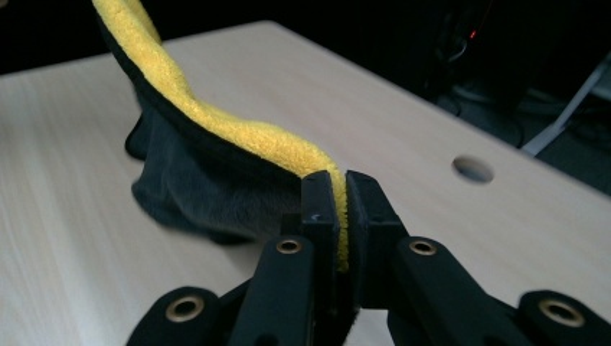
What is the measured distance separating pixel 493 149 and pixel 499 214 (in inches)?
4.68

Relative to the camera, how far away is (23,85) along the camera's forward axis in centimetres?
46.2

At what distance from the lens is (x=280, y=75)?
0.529 metres

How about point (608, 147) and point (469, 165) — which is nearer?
point (469, 165)

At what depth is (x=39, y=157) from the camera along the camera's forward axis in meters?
0.356

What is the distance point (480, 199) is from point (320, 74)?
1.067 feet

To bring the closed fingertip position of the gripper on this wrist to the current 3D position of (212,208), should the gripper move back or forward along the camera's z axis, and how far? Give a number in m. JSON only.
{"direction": "forward", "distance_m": 0.089}

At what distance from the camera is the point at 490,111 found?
5.903 ft

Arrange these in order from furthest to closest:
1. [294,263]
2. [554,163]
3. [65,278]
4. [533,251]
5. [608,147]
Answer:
[608,147] > [554,163] > [533,251] > [65,278] > [294,263]

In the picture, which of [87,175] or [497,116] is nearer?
[87,175]

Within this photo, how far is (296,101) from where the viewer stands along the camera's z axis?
1.547ft

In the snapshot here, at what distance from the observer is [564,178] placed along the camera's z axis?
1.247 feet

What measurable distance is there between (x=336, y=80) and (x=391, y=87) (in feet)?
0.304

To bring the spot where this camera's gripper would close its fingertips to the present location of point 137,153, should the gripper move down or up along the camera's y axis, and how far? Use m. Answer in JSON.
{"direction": "up", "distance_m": 0.032}

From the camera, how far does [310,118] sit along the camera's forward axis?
0.440 metres

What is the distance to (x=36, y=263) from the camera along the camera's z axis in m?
0.265

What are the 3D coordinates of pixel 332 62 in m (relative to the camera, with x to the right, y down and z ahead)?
(0.052, -0.206, 0.578)

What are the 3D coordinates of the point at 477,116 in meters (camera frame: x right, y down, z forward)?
(0.981, -0.327, 1.759)

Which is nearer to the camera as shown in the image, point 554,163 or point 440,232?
point 440,232

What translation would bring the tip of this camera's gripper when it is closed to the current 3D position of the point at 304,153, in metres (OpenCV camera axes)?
(-0.009, -0.016, 0.004)

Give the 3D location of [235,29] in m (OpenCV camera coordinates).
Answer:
(-0.146, -0.308, 0.665)

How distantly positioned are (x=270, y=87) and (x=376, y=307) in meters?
0.458

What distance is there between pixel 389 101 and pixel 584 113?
6.167 feet

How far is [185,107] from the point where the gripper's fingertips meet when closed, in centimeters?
8.0

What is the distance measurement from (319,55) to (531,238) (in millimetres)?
452

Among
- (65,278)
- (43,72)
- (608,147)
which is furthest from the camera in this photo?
(608,147)

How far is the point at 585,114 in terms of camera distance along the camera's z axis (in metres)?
1.708
